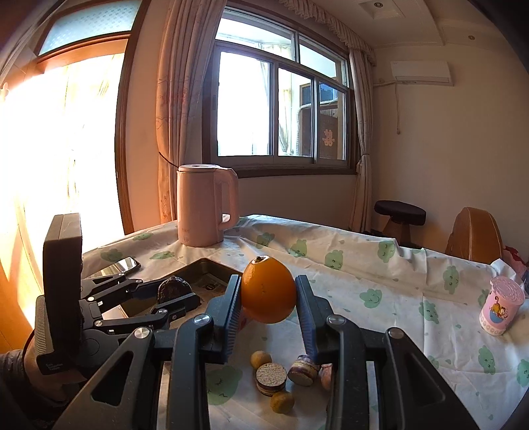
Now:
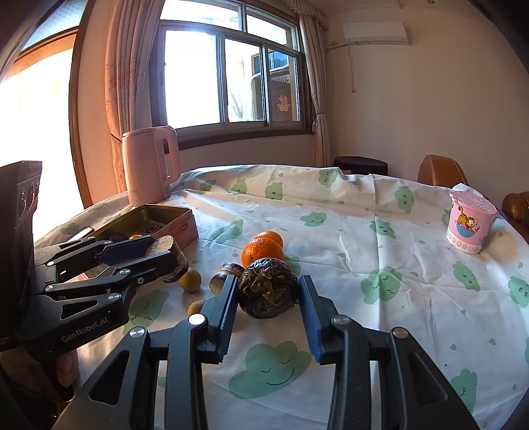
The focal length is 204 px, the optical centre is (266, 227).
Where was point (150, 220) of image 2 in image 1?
[208, 274]
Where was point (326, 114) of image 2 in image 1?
[370, 155]
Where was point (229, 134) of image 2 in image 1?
[277, 168]
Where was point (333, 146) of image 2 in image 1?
[374, 189]
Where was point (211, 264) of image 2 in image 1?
[281, 345]
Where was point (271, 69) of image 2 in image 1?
[320, 103]
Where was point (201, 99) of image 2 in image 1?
[252, 129]
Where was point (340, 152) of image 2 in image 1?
[381, 196]
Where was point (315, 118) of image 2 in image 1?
[360, 158]
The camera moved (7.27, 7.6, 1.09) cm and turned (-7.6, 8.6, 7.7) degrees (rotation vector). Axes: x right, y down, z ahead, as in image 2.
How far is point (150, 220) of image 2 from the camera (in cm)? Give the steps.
In image 1: (208, 274)
Lens distortion: too large to triangulate
Estimated depth ≈ 37.3 cm
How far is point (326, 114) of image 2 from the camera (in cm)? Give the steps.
In image 1: (370, 155)
Lens distortion: too large to triangulate
Estimated depth ≈ 213.2 cm
